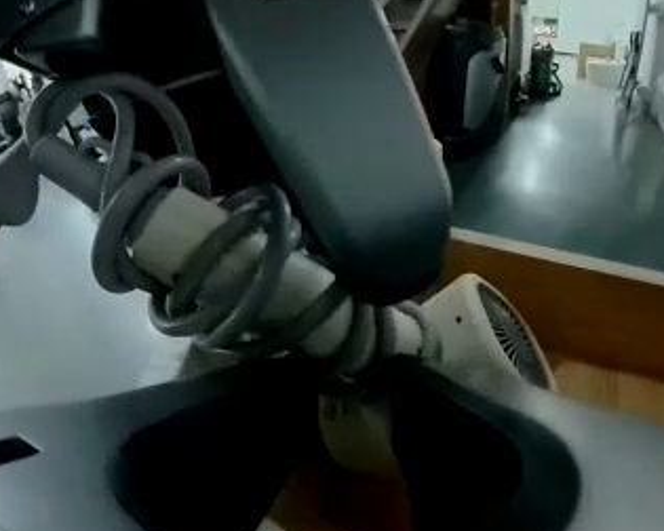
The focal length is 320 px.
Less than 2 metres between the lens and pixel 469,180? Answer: Yep
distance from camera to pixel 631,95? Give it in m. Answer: 2.30 metres
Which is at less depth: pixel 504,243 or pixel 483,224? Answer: Pixel 504,243
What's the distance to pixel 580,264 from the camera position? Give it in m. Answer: 0.18 metres
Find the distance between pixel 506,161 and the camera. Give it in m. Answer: 1.75 metres
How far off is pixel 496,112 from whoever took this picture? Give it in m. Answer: 1.87 metres
